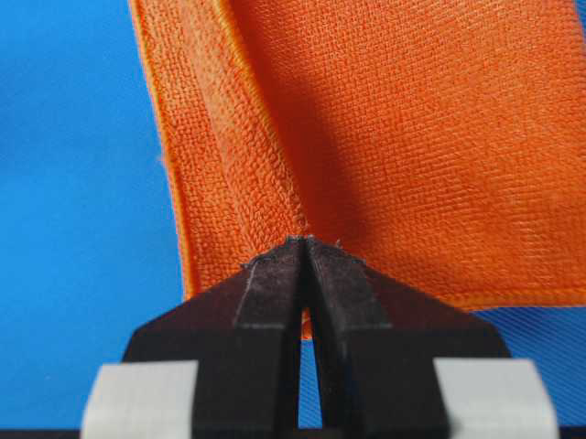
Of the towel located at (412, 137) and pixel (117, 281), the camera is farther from pixel (117, 281).
